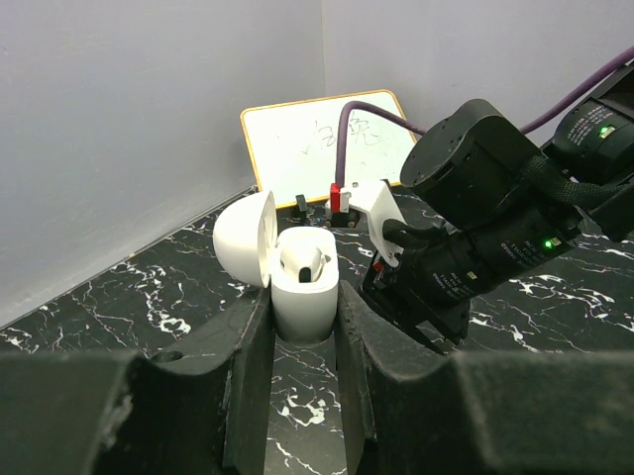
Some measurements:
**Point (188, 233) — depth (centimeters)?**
62.8

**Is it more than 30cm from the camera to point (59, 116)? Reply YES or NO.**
YES

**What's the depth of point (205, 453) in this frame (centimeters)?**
6.0

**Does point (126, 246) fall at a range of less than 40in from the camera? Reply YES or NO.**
YES

